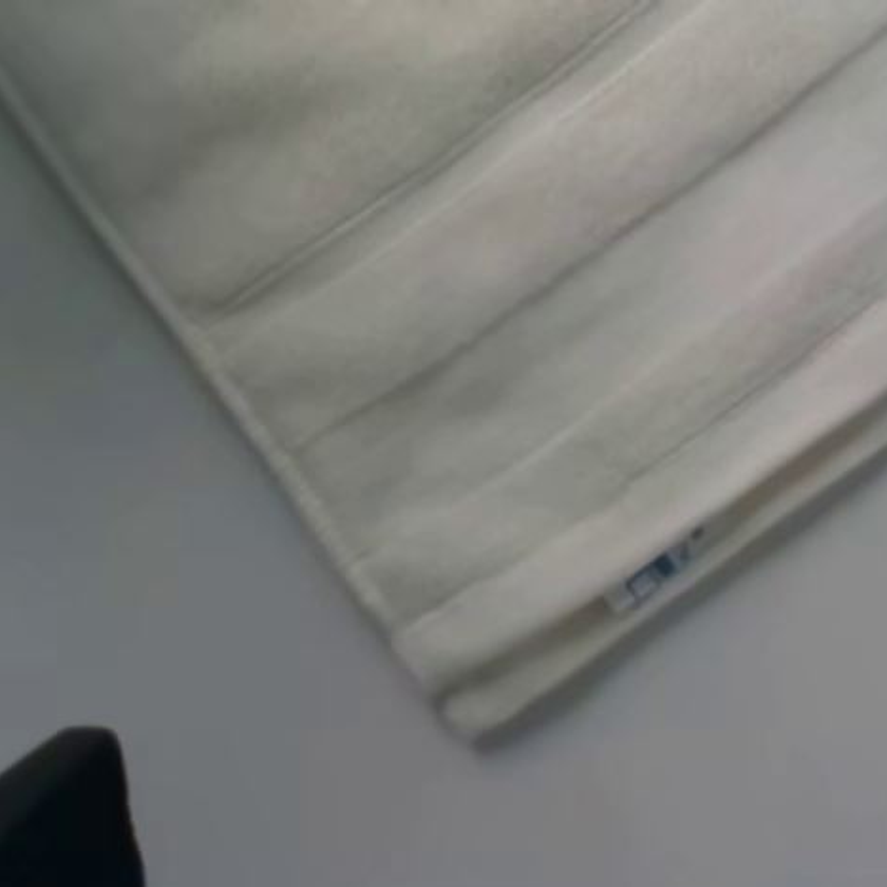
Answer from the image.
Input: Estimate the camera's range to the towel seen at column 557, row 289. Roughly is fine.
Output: approximately 26 cm
